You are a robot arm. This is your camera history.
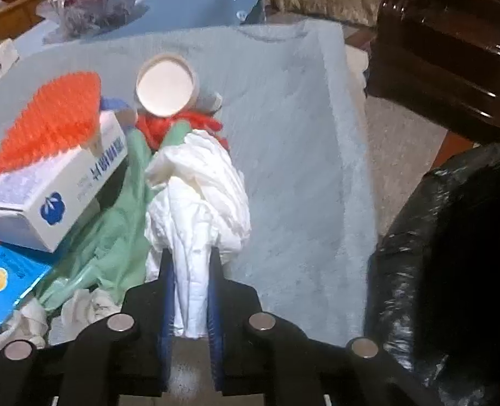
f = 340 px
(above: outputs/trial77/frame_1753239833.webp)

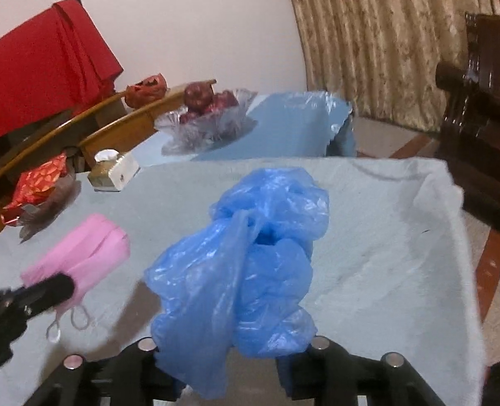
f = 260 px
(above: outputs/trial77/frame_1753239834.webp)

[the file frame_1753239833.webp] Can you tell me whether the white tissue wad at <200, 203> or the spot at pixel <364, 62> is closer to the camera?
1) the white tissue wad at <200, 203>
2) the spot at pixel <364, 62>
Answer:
1
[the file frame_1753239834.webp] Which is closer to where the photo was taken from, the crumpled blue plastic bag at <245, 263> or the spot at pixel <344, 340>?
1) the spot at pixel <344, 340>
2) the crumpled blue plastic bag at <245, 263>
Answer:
2
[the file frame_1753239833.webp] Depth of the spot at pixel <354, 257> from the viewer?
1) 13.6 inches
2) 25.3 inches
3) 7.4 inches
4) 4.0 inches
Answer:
3
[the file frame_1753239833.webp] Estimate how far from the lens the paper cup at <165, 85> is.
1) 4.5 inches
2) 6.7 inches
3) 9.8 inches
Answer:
3
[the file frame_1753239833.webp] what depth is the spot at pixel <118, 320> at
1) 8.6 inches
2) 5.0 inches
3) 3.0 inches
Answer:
3
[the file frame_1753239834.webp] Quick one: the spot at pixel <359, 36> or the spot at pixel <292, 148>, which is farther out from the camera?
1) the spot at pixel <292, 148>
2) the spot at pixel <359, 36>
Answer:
2
